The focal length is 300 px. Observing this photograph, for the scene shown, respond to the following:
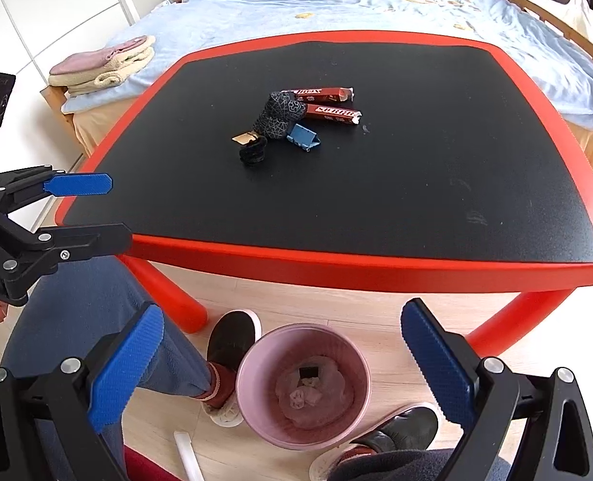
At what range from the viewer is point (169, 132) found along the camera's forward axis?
37.5cm

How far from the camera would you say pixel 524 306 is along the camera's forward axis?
0.325 metres

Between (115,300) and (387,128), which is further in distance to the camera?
(387,128)

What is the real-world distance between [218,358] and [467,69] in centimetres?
73.0

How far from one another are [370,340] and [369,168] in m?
0.478

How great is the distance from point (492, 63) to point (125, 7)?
2.187m

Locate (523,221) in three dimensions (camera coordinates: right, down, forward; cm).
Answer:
(20.3, -1.3, 20.8)

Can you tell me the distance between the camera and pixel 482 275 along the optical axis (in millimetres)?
204

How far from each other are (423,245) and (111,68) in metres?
0.956

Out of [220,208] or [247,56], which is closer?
[220,208]

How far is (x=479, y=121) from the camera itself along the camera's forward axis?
0.935 feet

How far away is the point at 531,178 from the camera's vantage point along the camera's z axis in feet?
0.752

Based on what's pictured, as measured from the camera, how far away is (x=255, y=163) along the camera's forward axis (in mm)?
302

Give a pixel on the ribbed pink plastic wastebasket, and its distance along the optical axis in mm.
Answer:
[251,396], 456 mm

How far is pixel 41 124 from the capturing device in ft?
3.313

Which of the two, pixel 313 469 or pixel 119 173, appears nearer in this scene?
pixel 119 173

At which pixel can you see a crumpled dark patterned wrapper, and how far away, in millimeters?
[278, 115], 289 millimeters

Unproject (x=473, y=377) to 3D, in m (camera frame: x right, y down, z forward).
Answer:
(0.050, 0.039, 0.066)

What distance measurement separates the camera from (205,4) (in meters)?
1.041
